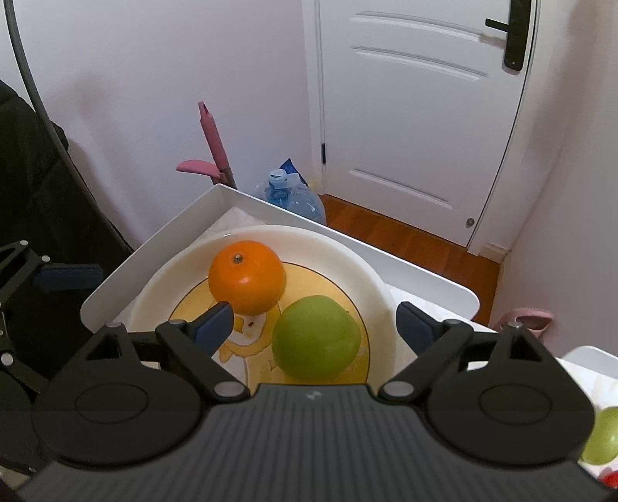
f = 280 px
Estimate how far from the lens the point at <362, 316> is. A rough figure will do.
approx. 0.21m
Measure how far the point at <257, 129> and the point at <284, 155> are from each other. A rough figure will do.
approx. 0.22m
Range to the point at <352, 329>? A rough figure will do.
approx. 0.16m
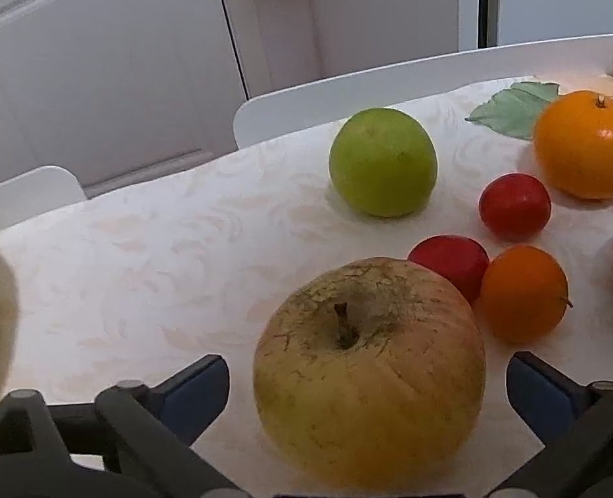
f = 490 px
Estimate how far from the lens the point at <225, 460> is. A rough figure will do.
approx. 0.17m
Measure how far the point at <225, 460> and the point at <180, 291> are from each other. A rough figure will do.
approx. 0.09m
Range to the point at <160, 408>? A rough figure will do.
approx. 0.11m
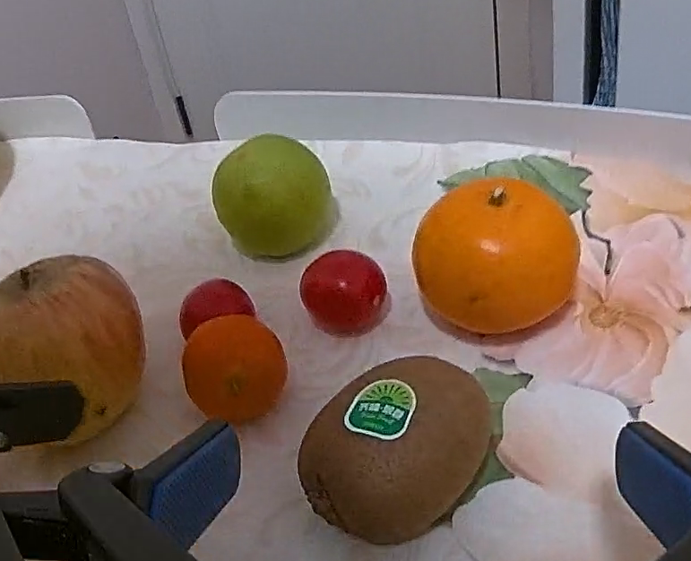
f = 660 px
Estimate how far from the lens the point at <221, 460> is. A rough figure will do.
approx. 0.13m
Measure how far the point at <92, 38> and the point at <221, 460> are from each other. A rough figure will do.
approx. 1.40m
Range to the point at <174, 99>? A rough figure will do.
approx. 1.53m
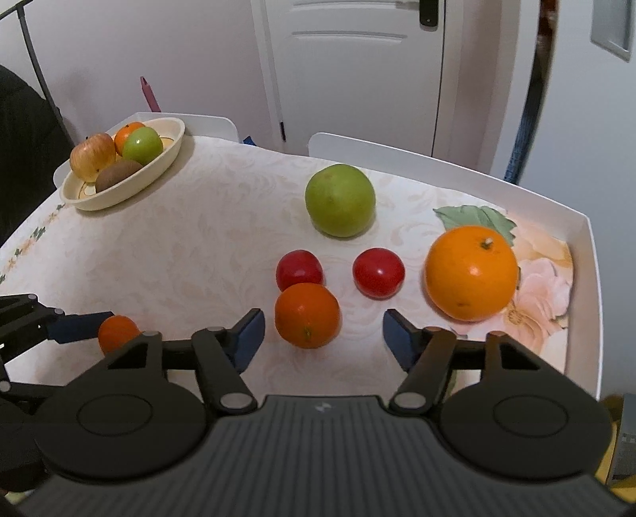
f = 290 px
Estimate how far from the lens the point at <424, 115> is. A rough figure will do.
approx. 1.01m
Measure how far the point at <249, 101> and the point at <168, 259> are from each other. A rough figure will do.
approx. 1.24m
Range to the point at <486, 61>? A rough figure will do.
approx. 0.73m
